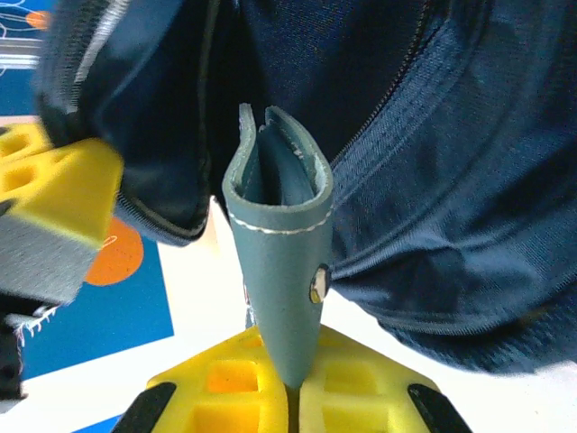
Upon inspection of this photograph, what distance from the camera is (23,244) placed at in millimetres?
116

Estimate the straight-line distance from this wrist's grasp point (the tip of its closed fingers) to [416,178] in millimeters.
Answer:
92

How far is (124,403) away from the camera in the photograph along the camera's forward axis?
0.73 meters

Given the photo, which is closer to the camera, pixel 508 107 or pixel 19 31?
pixel 508 107

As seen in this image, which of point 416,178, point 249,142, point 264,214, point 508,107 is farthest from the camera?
point 416,178

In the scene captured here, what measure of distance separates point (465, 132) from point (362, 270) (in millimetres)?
104

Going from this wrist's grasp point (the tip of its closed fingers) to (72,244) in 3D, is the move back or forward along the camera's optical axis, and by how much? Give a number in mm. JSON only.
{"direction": "forward", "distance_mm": 32}

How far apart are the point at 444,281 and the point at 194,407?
150 mm

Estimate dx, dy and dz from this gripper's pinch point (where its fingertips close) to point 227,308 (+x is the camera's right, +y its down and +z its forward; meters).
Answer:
(-0.138, 0.187, 0.739)

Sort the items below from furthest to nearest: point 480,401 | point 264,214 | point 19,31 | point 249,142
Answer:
point 19,31 > point 480,401 > point 249,142 > point 264,214

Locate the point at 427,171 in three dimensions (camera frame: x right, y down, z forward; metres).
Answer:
(0.058, -0.018, 0.145)

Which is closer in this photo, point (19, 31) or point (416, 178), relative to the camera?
point (416, 178)

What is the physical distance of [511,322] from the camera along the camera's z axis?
0.508 ft

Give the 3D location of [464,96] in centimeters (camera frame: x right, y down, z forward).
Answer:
(6.3, -4.1, 12.2)

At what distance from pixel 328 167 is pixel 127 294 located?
0.80 meters

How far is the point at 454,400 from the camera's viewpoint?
0.25 metres

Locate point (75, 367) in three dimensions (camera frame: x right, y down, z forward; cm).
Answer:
(-41.8, 30.3, 69.4)

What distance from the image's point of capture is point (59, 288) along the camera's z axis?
5.44 inches

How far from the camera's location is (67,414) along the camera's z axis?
680 mm

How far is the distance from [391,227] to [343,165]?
1.51 inches

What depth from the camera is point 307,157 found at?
2.73 inches

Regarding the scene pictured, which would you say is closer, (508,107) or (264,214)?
(264,214)

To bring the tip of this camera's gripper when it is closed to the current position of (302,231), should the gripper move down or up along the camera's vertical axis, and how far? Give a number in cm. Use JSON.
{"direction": "up", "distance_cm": 3.2}

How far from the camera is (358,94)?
0.486 ft

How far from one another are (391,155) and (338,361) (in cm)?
10.1

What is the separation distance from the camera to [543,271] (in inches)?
5.22

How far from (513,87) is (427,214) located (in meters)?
0.06
